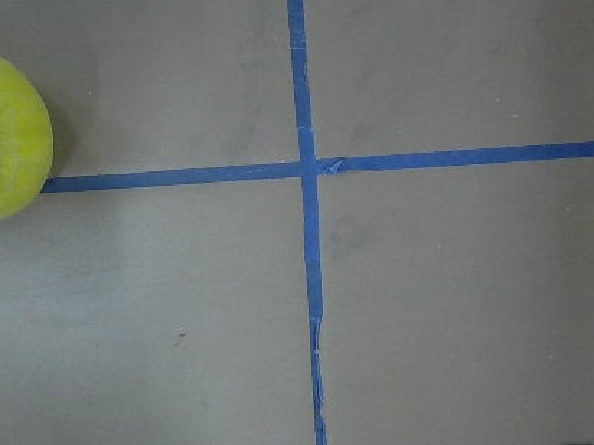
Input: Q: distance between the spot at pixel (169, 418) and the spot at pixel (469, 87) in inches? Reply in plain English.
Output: Approximately 12.0 inches.
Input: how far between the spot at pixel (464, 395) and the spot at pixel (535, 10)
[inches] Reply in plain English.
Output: They're about 10.3 inches apart.
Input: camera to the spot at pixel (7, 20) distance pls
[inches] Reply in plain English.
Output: It's 16.7 inches away.
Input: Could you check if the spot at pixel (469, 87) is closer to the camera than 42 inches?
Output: yes
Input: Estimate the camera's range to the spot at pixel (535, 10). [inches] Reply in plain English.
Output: 16.4 inches from the camera.
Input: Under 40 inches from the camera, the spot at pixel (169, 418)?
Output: yes
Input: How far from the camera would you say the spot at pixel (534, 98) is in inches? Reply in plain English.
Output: It's roughly 16.9 inches from the lens.
